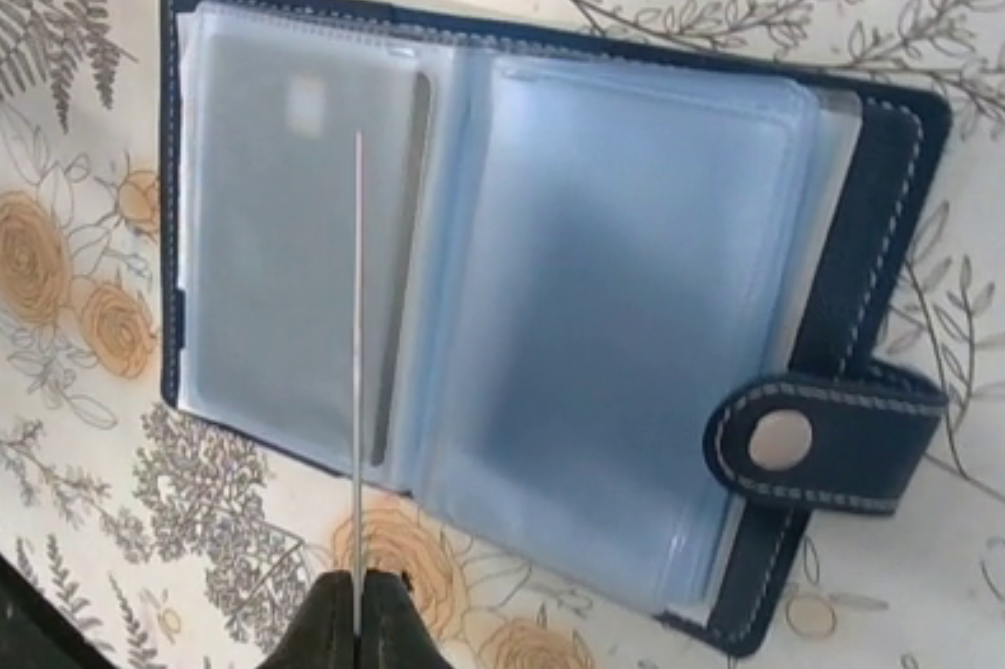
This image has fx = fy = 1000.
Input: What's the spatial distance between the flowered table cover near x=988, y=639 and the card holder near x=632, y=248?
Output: 9.2 centimetres
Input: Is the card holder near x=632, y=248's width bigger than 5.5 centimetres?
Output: Yes
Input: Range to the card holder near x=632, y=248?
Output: 17.4 centimetres
